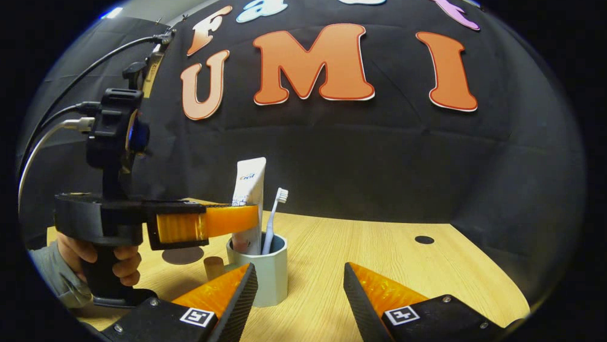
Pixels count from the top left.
- Estimate the real-world distance between the wooden table at x=393, y=264 and the dark brown round coaster at x=183, y=256. I need it in inches. Return JSON.
- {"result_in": 16.5}
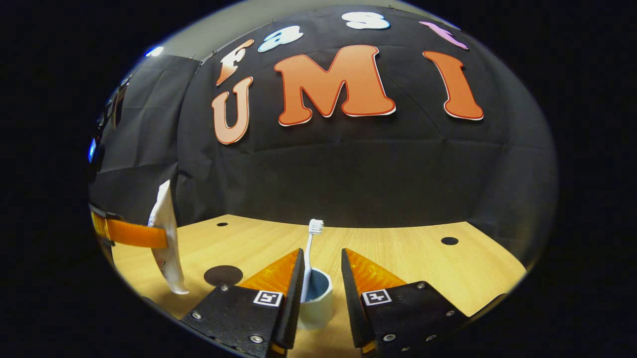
- Estimate the real-world distance between the cup at x=316, y=301 and pixel x=407, y=274. I need it in inches. Return JSON.
- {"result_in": 8.8}
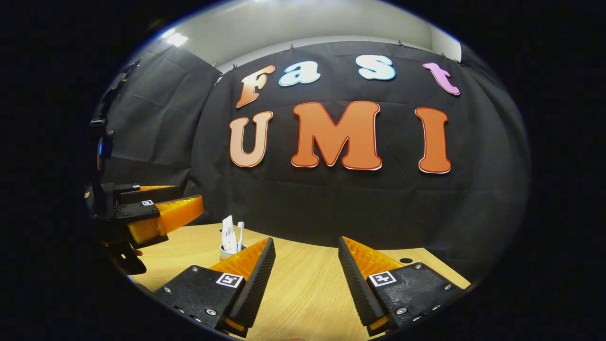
- Estimate the real-world distance between pixel x=401, y=236 and pixel x=327, y=250. I need it in inches. Return JSON.
- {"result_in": 12.3}
